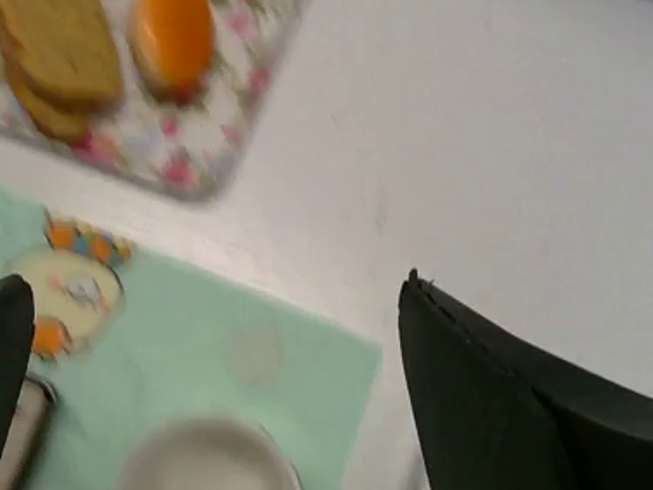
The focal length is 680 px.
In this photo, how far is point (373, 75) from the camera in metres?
0.474

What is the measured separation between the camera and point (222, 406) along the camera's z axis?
16.02 inches

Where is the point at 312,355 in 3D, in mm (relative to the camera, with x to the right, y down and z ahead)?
(-9, 68, 422)

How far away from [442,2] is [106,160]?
0.265 metres

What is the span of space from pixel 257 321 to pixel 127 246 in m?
0.095

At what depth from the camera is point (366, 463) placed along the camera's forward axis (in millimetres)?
410

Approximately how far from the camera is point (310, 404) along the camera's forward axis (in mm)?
414

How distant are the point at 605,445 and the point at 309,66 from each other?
42.4cm

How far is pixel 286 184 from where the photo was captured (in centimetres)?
44.6

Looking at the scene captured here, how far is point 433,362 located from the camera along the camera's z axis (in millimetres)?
129

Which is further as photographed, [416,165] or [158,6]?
[416,165]

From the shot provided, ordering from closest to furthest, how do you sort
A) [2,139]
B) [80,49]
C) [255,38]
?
1. [80,49]
2. [2,139]
3. [255,38]

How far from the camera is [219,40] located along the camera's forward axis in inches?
18.20

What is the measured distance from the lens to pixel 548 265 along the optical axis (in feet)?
1.495

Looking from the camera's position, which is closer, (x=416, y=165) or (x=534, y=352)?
(x=534, y=352)

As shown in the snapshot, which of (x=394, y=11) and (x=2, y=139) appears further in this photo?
(x=394, y=11)

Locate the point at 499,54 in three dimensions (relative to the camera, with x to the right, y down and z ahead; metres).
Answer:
(0.121, -0.135, 0.490)

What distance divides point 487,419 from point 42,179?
0.392m

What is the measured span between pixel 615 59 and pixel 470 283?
0.200 meters

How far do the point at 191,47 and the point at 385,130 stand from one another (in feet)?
0.462

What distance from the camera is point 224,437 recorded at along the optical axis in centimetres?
32.1

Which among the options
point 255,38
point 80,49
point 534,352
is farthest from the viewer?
point 255,38

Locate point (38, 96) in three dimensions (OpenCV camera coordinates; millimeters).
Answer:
(-178, -92, 400)
